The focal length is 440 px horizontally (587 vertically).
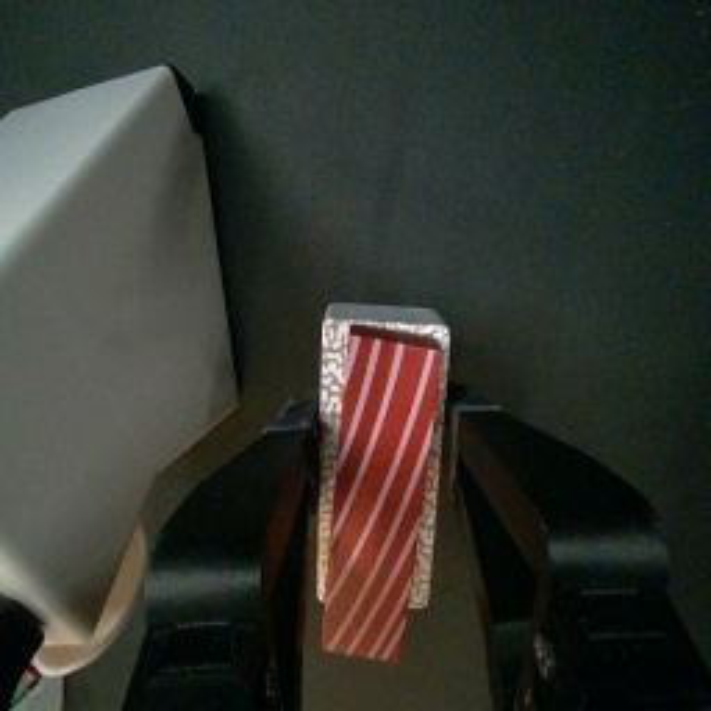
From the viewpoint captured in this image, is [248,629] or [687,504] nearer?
[248,629]

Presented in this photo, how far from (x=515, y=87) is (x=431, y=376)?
0.284ft

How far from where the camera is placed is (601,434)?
16.0 centimetres

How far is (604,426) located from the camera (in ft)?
0.522

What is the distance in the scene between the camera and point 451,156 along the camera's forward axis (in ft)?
0.506

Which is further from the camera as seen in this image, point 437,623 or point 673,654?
point 437,623

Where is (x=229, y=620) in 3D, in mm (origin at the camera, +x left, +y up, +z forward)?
(21, -33, 70)

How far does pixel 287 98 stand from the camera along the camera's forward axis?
16.2 centimetres

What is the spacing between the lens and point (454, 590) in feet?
0.643

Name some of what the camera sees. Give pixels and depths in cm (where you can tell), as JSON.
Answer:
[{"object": "red-and-white striped salmon sushi", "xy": [381, 479], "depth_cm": 12.1}, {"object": "white block", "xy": [98, 334]}]

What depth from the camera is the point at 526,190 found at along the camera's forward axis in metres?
0.152

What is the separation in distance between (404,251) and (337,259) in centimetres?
2.6

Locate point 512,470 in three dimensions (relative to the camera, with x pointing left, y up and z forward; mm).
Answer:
(-31, -18, 88)

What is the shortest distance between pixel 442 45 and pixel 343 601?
140 millimetres

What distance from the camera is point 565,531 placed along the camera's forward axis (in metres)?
0.073

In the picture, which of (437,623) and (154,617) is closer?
(154,617)

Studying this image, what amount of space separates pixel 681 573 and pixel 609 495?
12.2 cm

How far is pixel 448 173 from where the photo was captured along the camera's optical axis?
0.155 metres
